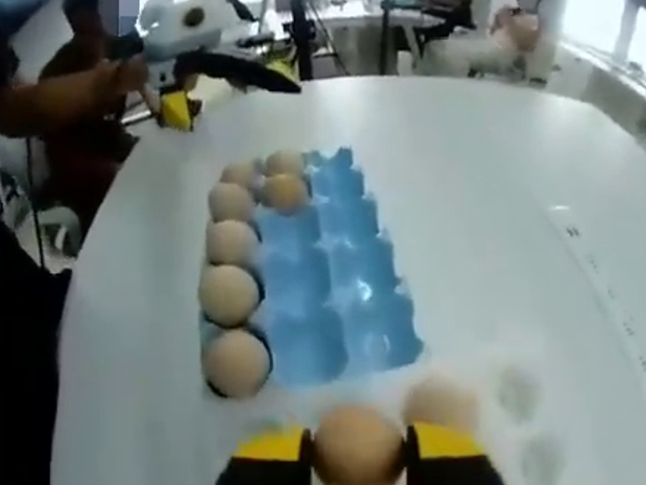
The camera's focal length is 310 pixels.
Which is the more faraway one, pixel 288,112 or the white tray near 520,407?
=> pixel 288,112
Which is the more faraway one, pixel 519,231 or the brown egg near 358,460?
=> pixel 519,231
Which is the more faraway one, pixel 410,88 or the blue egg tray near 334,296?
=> pixel 410,88
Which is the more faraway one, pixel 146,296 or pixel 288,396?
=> pixel 146,296
